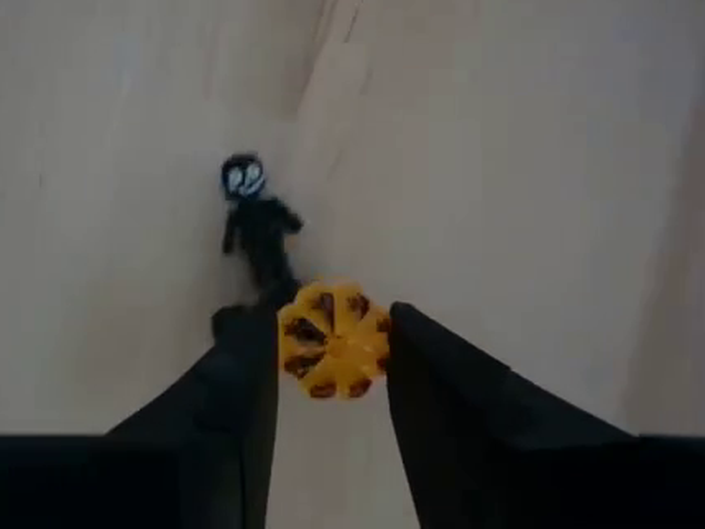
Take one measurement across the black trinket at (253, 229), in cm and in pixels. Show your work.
Physical size ≈ 2.1 cm
Endpoints: (223, 230), (301, 228)
Size in pixels = sqrt((301 - 223)^2 + (230 - 228)^2) = 78 px
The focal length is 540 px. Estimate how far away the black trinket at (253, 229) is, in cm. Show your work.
Depth = focal length * physical size / size in pixels = 540 * 2.1 / 78 = 14.5 cm
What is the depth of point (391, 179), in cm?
15.0
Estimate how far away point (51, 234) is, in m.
0.14
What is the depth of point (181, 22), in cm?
14.9
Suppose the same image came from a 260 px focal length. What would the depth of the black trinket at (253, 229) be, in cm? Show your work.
Depth = focal length * physical size / size in pixels = 260 * 2.1 / 78 = 7.0 cm
